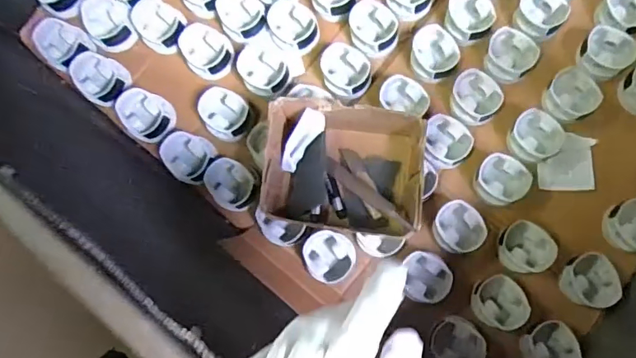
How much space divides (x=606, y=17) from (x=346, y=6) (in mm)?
409

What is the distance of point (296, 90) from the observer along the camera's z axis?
759mm

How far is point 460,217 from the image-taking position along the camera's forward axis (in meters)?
0.695

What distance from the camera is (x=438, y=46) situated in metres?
0.747

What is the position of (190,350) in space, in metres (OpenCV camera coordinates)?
(-0.076, 0.104, 0.299)

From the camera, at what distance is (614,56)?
0.691 metres

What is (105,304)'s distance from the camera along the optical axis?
0.309 m

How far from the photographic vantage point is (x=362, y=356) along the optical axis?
9.46 inches

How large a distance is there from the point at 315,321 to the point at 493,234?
523 millimetres

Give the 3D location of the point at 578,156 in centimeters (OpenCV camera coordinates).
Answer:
(39.7, -3.5, 70.0)

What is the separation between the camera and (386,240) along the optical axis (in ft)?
2.335

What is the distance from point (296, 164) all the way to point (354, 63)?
0.193m

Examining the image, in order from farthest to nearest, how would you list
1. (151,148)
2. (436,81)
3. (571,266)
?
(151,148) → (436,81) → (571,266)

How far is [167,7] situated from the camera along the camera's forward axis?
0.823 metres

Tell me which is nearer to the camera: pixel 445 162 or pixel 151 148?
pixel 445 162

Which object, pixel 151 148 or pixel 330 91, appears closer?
pixel 330 91

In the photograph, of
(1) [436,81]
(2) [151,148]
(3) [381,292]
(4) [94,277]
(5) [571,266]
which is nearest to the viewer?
(3) [381,292]

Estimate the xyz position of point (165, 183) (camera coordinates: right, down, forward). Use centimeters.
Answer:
(-21.9, 0.7, 72.5)

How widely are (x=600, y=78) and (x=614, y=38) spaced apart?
65 millimetres

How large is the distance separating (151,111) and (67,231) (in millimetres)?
510

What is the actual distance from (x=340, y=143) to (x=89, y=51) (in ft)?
1.428

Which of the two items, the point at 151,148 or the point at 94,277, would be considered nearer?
the point at 94,277

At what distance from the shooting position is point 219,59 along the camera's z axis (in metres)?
0.799
